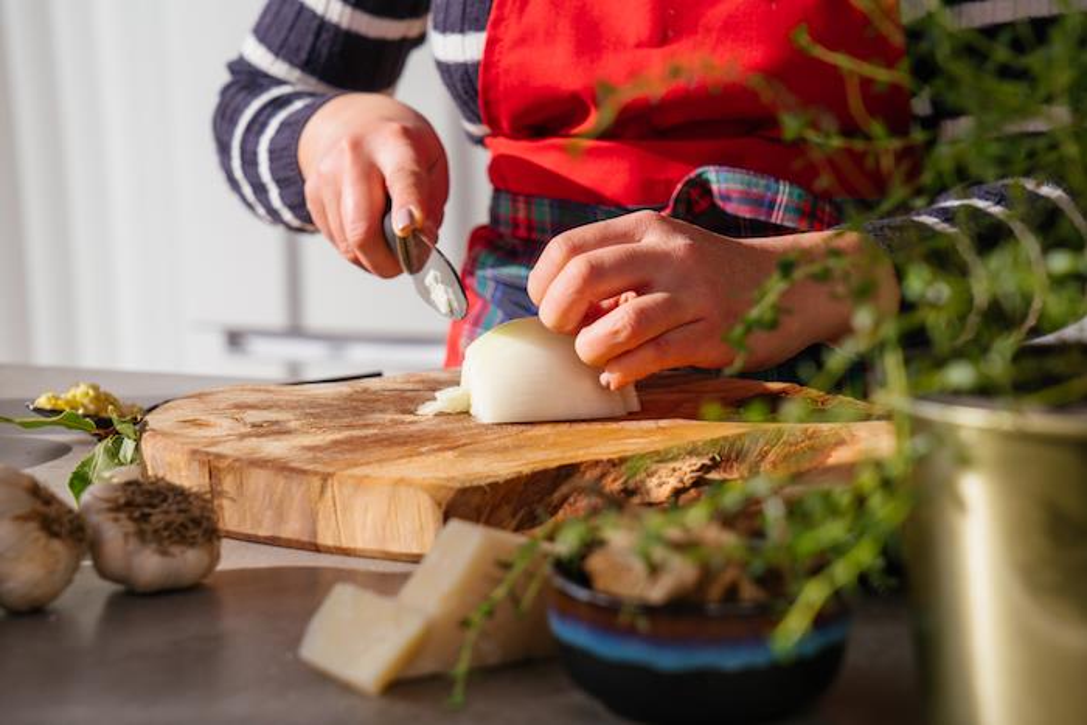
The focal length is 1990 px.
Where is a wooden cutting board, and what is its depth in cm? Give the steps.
Location: (458, 458)
Endpoints: (148, 464), (887, 440)
Size in the image = sqrt((887 - 148)**2 + (464 - 440)**2) = 739 px
Actual size ~ 35.0 cm
Depth = focal length * actual size / size in the image = 1990 * 35.0 / 739 = 94.2 cm
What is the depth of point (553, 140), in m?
1.22
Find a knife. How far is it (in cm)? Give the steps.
Location: (427, 270)
Endpoints: (385, 213), (463, 317)
Size in the image = sqrt((463 - 385)**2 + (317 - 213)**2) = 130 px
Actual size ~ 7.6 cm
Depth = focal length * actual size / size in the image = 1990 * 7.6 / 130 = 116.3 cm
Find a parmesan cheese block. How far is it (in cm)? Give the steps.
Location: (463, 593)
Endpoints: (446, 523), (491, 665)
Size in the image = sqrt((491 - 446)**2 + (665 - 523)**2) = 149 px
Actual size ~ 5.6 cm
Depth = focal length * actual size / size in the image = 1990 * 5.6 / 149 = 74.8 cm
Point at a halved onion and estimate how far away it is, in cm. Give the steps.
Location: (530, 379)
Endpoints: (423, 404), (637, 393)
Size in the image = sqrt((637 - 423)**2 + (404 - 393)**2) = 214 px
Actual size ~ 11.3 cm
Depth = focal length * actual size / size in the image = 1990 * 11.3 / 214 = 105.1 cm
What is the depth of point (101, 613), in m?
0.82
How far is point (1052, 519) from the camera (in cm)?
63.3
